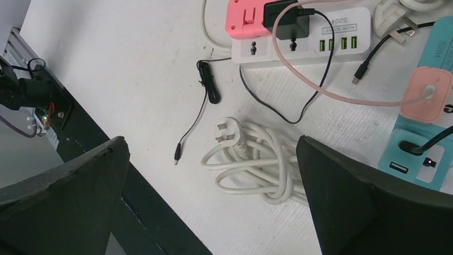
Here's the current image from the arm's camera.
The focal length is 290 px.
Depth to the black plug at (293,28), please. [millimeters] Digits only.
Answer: 290
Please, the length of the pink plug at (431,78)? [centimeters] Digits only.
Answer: 4.2
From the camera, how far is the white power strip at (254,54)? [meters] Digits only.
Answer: 0.350
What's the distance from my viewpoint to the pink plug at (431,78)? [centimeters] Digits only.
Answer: 21.8
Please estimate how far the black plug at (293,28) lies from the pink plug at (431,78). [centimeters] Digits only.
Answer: 12.6
